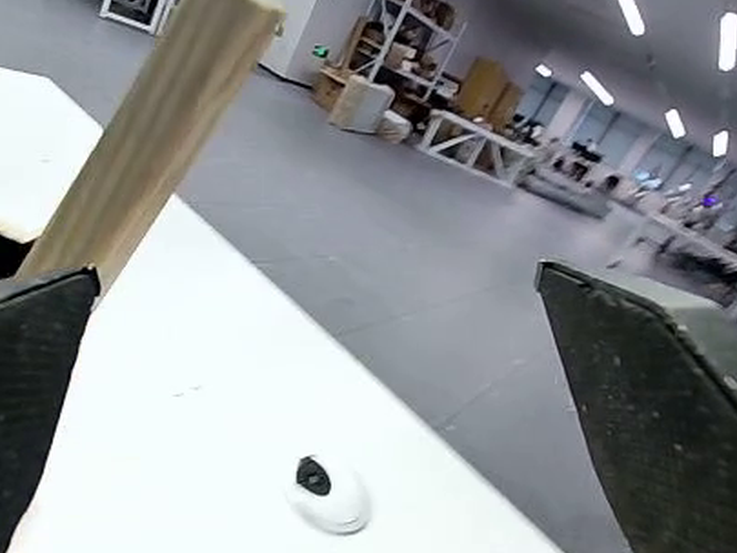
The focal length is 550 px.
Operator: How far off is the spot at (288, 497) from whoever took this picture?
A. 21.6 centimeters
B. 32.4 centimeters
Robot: B. 32.4 centimeters
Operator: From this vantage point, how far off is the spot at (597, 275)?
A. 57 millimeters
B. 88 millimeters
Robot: B. 88 millimeters
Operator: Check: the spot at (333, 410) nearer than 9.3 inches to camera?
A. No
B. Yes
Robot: A. No
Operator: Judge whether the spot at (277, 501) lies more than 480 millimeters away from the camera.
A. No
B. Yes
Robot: A. No
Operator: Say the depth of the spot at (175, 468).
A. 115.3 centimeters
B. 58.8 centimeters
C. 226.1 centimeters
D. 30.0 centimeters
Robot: D. 30.0 centimeters
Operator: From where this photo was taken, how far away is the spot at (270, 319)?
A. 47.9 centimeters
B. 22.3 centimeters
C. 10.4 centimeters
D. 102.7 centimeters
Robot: A. 47.9 centimeters
